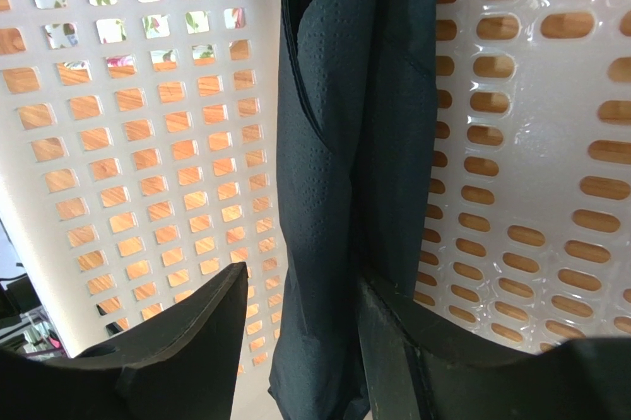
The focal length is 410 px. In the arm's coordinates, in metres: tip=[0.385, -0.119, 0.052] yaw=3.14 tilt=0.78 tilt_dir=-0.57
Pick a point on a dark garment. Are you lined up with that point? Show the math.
Dark garment: at (357, 99)
Going straight down, the gripper lands at: (301, 272)
Gap right in the picture: about 0.019 m
Gap up in the picture: about 0.063 m
Picture right, in the arm's axes = (cos(yaw), sin(yaw)) = (cos(3.14), sin(3.14)) = (-1.000, 0.002)
Picture up, in the arm's axes = (-sin(yaw), cos(yaw)) = (-0.002, -1.000)
Move = gap right * picture right + gap up * picture up = 0.019 * (-1.000, 0.002) + 0.063 * (-0.002, -1.000) = (-0.019, -0.063) m
Target = tip + move = (0.385, -0.119) + (-0.019, -0.063) = (0.366, -0.182) m
Length of the move = sqrt((-0.019)^2 + (-0.063)^2) = 0.066 m
Lined up (within 0.02 m)? 0.066 >= 0.02, so no
